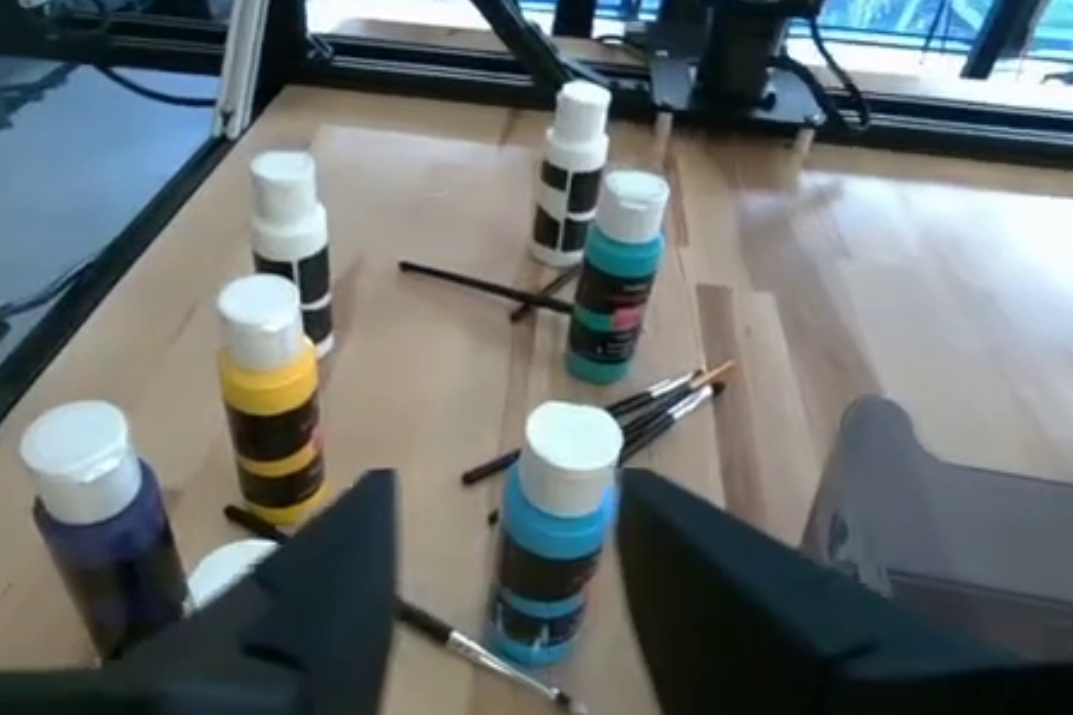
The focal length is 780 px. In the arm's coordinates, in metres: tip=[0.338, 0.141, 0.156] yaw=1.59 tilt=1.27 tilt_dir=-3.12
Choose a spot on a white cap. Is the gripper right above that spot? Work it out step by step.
White cap: pixel (75, 447)
Going straight down, the gripper lands: below the image
Gap right in the image ≈ -0.108 m
Gap up in the image ≈ 0.070 m
Image right, in the arm's axes = (cos(yaw), sin(yaw)) = (cos(1.59), sin(1.59)) = (-0.019, 1.000)
Image up, in the arm's axes = (-sin(yaw), cos(yaw)) = (-1.000, -0.019)
Move = gap right · image right + gap up · image up = -0.108 · (-0.019, 1.000) + 0.070 · (-1.000, -0.019) = (-0.068, -0.109) m
Goal = tip + move = (0.338, 0.141) + (-0.068, -0.109) = (0.270, 0.032) m
Length of the move = √((-0.068)² + (-0.109)²) = 0.128 m
Lined up (within 0.02 m)? 0.128 ≥ 0.02, so no
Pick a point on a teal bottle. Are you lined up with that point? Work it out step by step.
Teal bottle: pixel (625, 245)
Going straight down, the gripper lands: below the image
Gap right in the image ≈ 0.066 m
Gap up in the image ≈ 0.219 m
Image right, in the arm's axes = (cos(yaw), sin(yaw)) = (cos(1.59), sin(1.59)) = (-0.019, 1.000)
Image up, in the arm's axes = (-sin(yaw), cos(yaw)) = (-1.000, -0.019)
Move = gap right · image right + gap up · image up = 0.066 · (-0.019, 1.000) + 0.219 · (-1.000, -0.019) = (-0.220, 0.062) m
Goal = tip + move = (0.338, 0.141) + (-0.220, 0.062) = (0.118, 0.203) m
Length of the move = √((-0.220)² + 0.062²) = 0.229 m
Lined up (within 0.02 m)? 0.229 ≥ 0.02, so no
